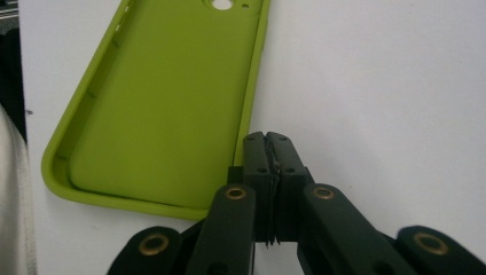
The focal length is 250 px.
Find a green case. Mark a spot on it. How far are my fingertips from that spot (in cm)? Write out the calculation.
Where the fingertips would meet: at (262, 151), depth ~ 11.2 cm
Green case: at (143, 147), depth ~ 10.6 cm
Forward = object depth - fingertip depth = 10.6 - 11.2 = -0.6 cm
Right of the fingertips ~ -5.1 cm
Down from the fingertips ~ -0.2 cm
Distance = sqrt(forward**2 + right**2 + down**2) = sqrt((-0.6)**2 + (-5.1)**2 + (-0.2)**2) = 5.1 cm
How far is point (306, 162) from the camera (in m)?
0.117
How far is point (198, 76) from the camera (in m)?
0.123
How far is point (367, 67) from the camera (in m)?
0.142
